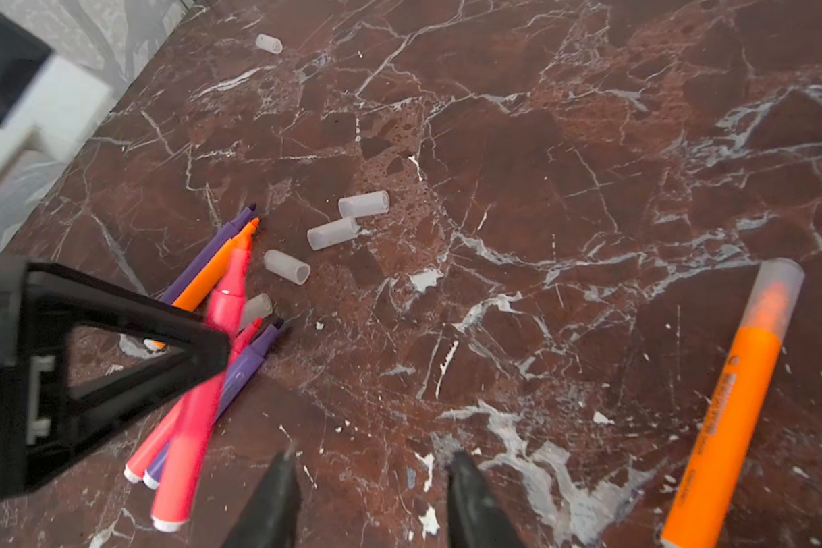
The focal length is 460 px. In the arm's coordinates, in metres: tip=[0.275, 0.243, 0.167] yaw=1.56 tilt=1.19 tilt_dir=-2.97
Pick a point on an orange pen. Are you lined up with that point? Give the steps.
Orange pen: pixel (713, 471)
Going straight down, the gripper lands at: (506, 545)
Gap right in the picture: about 0.088 m
Gap up in the picture: about 0.018 m
Picture right, in the arm's axes = (cos(yaw), sin(yaw)) = (cos(1.56), sin(1.56)) = (0.011, 1.000)
Picture up, in the arm's axes = (-sin(yaw), cos(yaw)) = (-1.000, 0.011)
Move = gap right * picture right + gap up * picture up = 0.088 * (0.011, 1.000) + 0.018 * (-1.000, 0.011) = (-0.017, 0.088) m
Goal = tip + move = (0.275, 0.243) + (-0.017, 0.088) = (0.258, 0.331) m
Length of the move = sqrt((-0.017)^2 + 0.088^2) = 0.090 m
Lined up (within 0.02 m)? 0.090 >= 0.02, so no
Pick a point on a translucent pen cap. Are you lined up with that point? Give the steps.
Translucent pen cap: pixel (780, 277)
Going straight down, the gripper lands at: (506, 545)
Gap right in the picture: about 0.144 m
Gap up in the picture: about 0.088 m
Picture right, in the arm's axes = (cos(yaw), sin(yaw)) = (cos(1.56), sin(1.56)) = (0.011, 1.000)
Picture up, in the arm's axes = (-sin(yaw), cos(yaw)) = (-1.000, 0.011)
Move = gap right * picture right + gap up * picture up = 0.144 * (0.011, 1.000) + 0.088 * (-1.000, 0.011) = (-0.086, 0.145) m
Goal = tip + move = (0.275, 0.243) + (-0.086, 0.145) = (0.189, 0.388) m
Length of the move = sqrt((-0.086)^2 + 0.145^2) = 0.169 m
Lined up (within 0.02 m)? 0.169 >= 0.02, so no
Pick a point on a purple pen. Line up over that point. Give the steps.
Purple pen: pixel (249, 355)
Going straight down, the gripper lands at: (506, 545)
Gap right in the picture: about -0.147 m
Gap up in the picture: about 0.103 m
Picture right, in the arm's axes = (cos(yaw), sin(yaw)) = (cos(1.56), sin(1.56)) = (0.011, 1.000)
Picture up, in the arm's axes = (-sin(yaw), cos(yaw)) = (-1.000, 0.011)
Move = gap right * picture right + gap up * picture up = -0.147 * (0.011, 1.000) + 0.103 * (-1.000, 0.011) = (-0.105, -0.146) m
Goal = tip + move = (0.275, 0.243) + (-0.105, -0.146) = (0.170, 0.097) m
Length of the move = sqrt((-0.105)^2 + (-0.146)^2) = 0.180 m
Lined up to begin with (within 0.02 m)? 0.180 >= 0.02, so no
